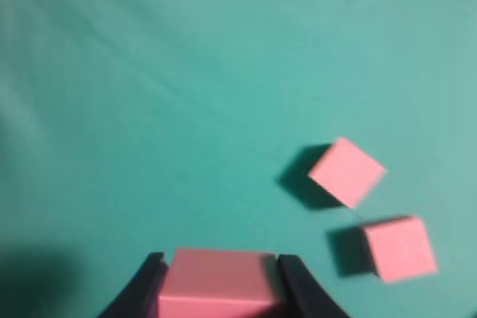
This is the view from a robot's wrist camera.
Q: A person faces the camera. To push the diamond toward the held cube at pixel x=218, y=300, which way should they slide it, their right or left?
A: right
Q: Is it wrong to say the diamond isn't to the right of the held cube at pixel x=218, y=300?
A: yes
